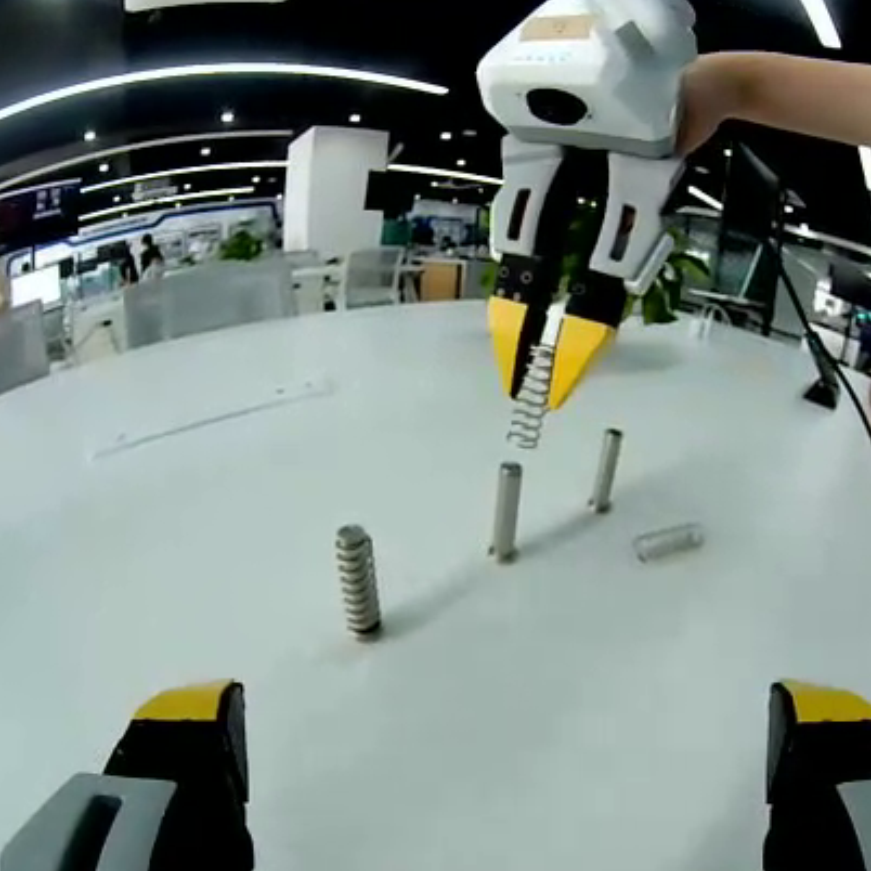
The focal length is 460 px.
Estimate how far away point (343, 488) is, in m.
0.321
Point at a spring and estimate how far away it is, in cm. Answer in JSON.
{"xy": [531, 401], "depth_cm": 21.4}
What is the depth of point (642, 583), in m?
0.252
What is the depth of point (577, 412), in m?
0.490
